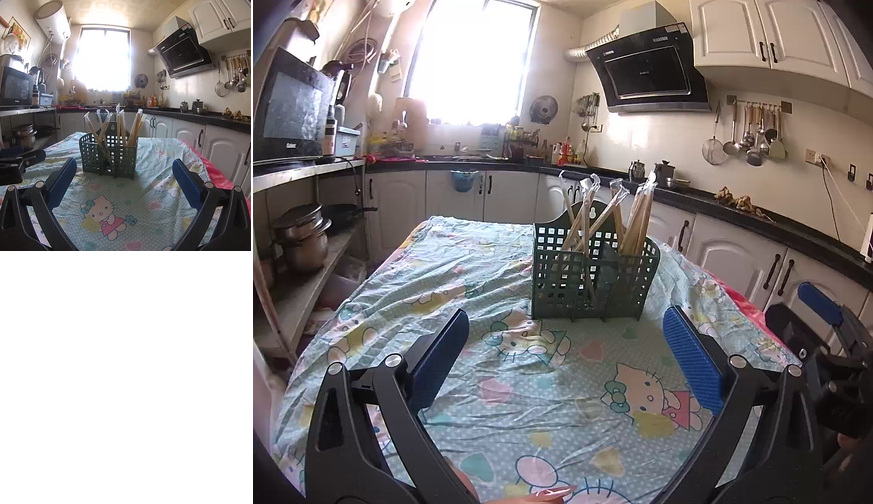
distance camera to the point at <685, 222> (millimeters):
848
the cartoon-cat print cloth seen at <524, 392> z distance from camera (millimeters):
207
distance camera to the counter seen at <514, 166> (millimeters):
1607
depth at the point at <371, 132> (millimeters):
1273
the point at <658, 61> behind the point at <657, 261> (depth) (millimeters):
755
measured depth of the point at <414, 208> (millimeters):
1304
